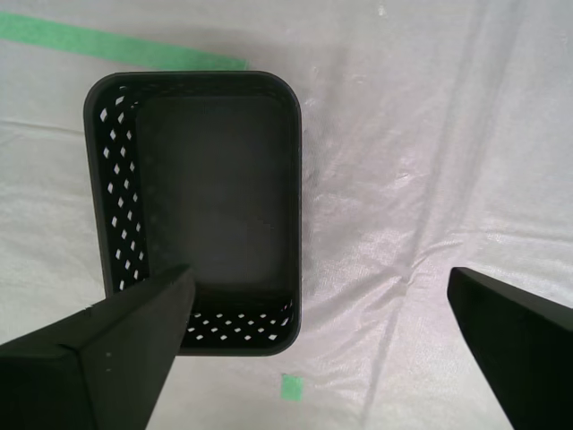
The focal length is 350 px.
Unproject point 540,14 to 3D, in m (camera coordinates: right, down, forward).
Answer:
(0.179, -0.147, 0.248)

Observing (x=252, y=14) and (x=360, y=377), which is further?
(x=360, y=377)

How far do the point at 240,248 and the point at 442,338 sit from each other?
0.644 ft

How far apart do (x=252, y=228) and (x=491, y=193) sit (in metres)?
0.197

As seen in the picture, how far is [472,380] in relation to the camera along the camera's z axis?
0.318 m

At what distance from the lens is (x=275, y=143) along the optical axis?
0.271 m

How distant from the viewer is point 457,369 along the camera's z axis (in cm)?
31.5

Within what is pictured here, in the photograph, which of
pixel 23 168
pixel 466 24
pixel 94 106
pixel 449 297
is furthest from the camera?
pixel 23 168

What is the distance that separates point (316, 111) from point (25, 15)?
226 mm

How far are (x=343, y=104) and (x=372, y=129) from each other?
29 mm

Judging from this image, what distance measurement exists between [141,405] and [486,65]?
29.7 centimetres

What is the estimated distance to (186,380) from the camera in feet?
1.055

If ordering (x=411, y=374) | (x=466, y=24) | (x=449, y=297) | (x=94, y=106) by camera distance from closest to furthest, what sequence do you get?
(x=449, y=297) < (x=94, y=106) < (x=466, y=24) < (x=411, y=374)

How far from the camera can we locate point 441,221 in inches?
11.19

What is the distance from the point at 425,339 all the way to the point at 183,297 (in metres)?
0.274

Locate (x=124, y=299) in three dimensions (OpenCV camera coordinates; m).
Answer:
(-0.038, 0.019, 0.078)

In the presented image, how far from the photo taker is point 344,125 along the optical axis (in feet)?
0.882

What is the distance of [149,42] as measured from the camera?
10.12 inches

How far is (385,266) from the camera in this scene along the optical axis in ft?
0.965

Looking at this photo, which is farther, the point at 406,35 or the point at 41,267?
the point at 41,267

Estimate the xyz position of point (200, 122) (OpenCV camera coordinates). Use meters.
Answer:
(-0.071, -0.074, 0.269)

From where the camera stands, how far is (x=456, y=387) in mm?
320

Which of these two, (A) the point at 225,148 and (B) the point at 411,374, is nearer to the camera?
(A) the point at 225,148
